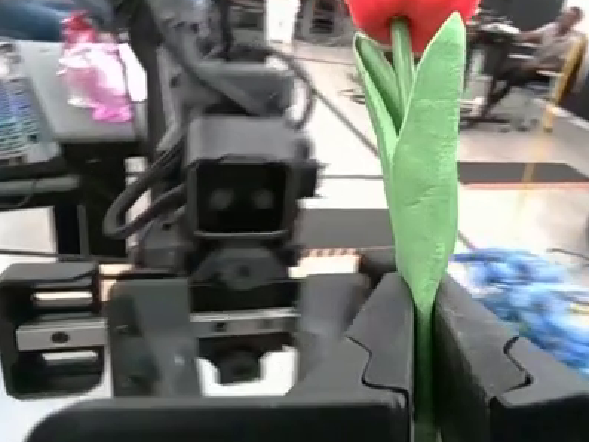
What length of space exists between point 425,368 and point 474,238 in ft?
10.46

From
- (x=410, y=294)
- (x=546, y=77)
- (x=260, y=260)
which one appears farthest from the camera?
(x=546, y=77)

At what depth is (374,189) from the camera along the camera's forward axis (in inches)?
135.79

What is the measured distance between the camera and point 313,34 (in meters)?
5.62

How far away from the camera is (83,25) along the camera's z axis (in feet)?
3.65

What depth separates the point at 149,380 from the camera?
192 millimetres

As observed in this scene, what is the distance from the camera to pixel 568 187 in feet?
13.49

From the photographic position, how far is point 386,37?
4.77 inches

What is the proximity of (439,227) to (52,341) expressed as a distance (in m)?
0.17

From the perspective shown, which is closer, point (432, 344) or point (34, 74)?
point (432, 344)

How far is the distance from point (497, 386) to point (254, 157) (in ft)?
0.53

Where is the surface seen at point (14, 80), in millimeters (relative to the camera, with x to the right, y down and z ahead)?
(-635, -323, 1215)

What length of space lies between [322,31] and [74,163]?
5.18m

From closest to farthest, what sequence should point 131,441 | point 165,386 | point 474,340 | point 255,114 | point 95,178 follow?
point 131,441 < point 474,340 < point 165,386 < point 255,114 < point 95,178

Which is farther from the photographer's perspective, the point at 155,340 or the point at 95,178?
the point at 95,178

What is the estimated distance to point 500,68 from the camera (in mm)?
5251

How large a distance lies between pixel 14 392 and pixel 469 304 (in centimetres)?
19.1

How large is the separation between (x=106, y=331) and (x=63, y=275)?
28mm

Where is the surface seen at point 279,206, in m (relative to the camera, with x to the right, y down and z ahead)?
(-0.006, -0.006, 0.223)

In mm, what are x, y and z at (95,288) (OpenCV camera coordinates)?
(-78, 27, 209)

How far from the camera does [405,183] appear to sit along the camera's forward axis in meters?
0.10

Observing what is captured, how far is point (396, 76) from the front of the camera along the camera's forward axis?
0.11 metres

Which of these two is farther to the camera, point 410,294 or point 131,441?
point 410,294
